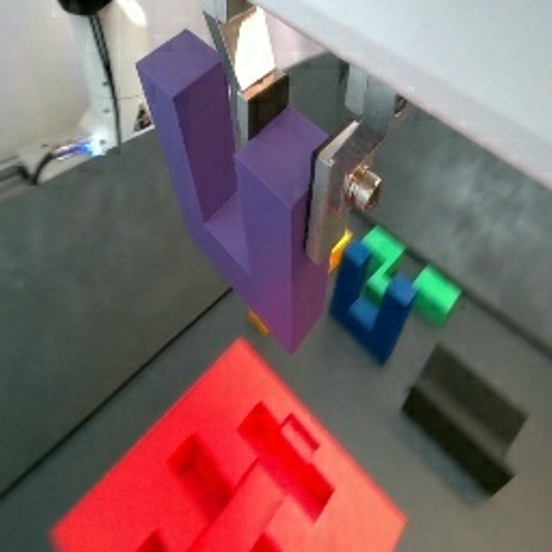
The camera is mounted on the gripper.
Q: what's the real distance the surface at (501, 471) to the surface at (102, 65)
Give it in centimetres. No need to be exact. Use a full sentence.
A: The estimated distance from the surface at (102, 65) to the surface at (501, 471) is 68 cm.
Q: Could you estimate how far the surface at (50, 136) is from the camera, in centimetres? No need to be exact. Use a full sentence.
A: In this image, the depth of the surface at (50, 136) is roughly 73 cm.
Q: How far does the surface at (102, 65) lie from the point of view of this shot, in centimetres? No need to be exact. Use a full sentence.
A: The range from the camera to the surface at (102, 65) is 53 cm.
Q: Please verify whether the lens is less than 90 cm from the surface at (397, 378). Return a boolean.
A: True
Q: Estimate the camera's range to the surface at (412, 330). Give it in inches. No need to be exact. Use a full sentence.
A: The surface at (412, 330) is at a depth of 20 in.
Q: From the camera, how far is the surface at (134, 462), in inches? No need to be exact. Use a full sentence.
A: The estimated depth of the surface at (134, 462) from the camera is 13 in.
